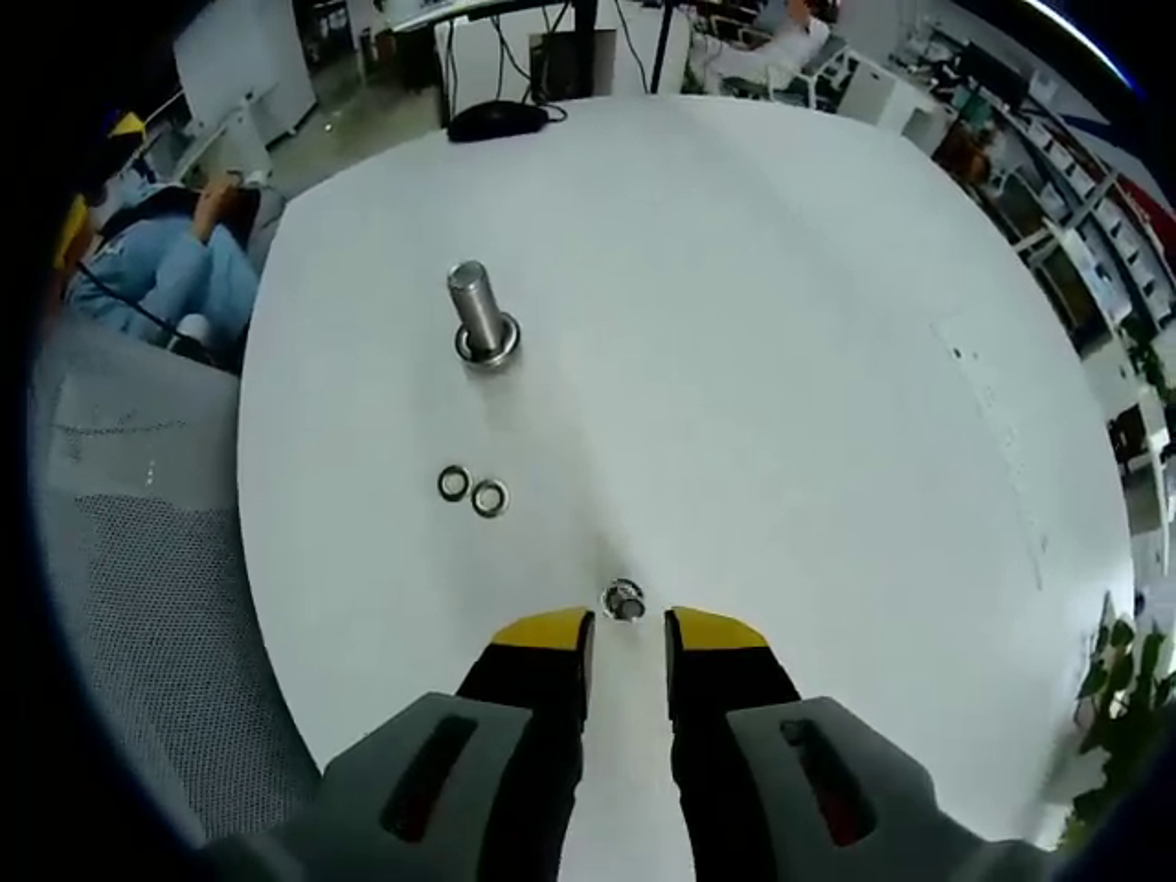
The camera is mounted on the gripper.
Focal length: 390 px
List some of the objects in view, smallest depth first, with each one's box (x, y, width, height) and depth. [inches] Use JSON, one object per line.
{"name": "small metal ring", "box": [470, 480, 39, 38], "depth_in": 7.3}
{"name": "silver metal bolt", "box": [447, 261, 73, 108], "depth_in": 7.4}
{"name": "small metal ring", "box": [454, 312, 66, 59], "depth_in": 7.9}
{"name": "black computer mouse", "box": [447, 99, 102, 44], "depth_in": 11.5}

